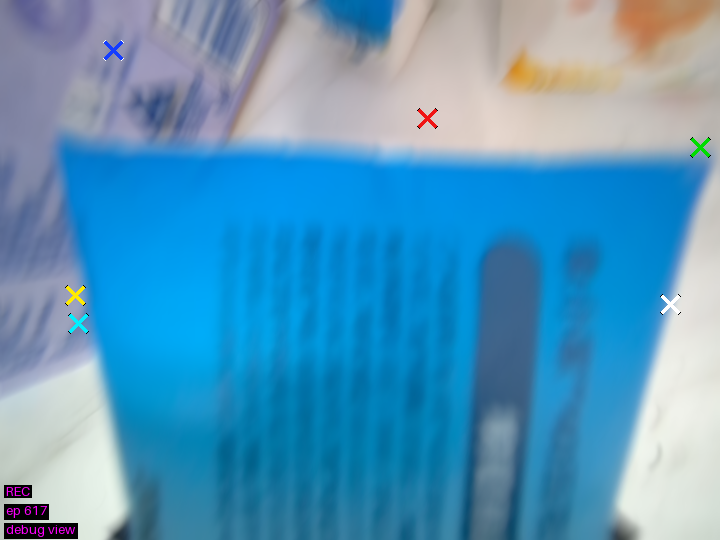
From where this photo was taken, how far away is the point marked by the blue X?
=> Approx. 0.066 m.
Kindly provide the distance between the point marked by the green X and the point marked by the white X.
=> Approx. 0.056 m.
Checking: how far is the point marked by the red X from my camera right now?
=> Approx. 0.112 m.
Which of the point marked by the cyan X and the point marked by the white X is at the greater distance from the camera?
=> The point marked by the white X.
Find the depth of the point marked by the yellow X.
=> Approx. 0.091 m.
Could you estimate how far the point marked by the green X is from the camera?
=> Approx. 0.105 m.
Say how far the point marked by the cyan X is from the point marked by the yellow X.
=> Approx. 0.012 m.
